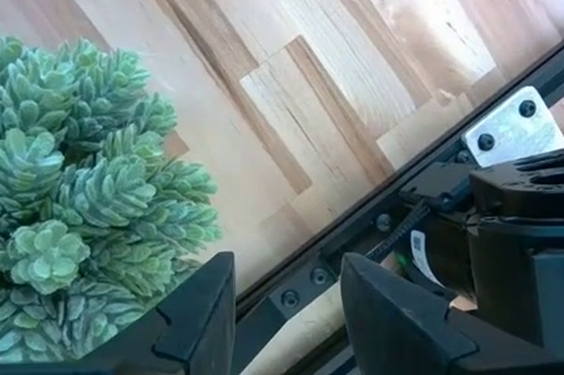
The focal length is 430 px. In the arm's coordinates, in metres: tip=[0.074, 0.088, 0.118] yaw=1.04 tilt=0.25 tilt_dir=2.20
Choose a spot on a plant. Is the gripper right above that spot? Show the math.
Plant: pixel (13, 188)
Going straight down, the gripper lands at: (255, 199)
Gap right in the image ≈ -0.074 m
Gap up in the image ≈ 0.021 m
Image right, in the arm's axes = (cos(yaw), sin(yaw)) = (cos(1.04), sin(1.04)) = (0.506, 0.862)
Image up, in the arm's axes = (-sin(yaw), cos(yaw)) = (-0.862, 0.506)
Move = gap right × image right + gap up × image up = -0.074 × (0.506, 0.862) + 0.021 × (-0.862, 0.506) = (-0.056, -0.053) m
Goal = tip + move = (0.074, 0.088) + (-0.056, -0.053) = (0.018, 0.035) m
Length of the move = √((-0.056)² + (-0.053)²) = 0.077 m
Lined up (within 0.02 m)? 0.077 ≥ 0.02, so no
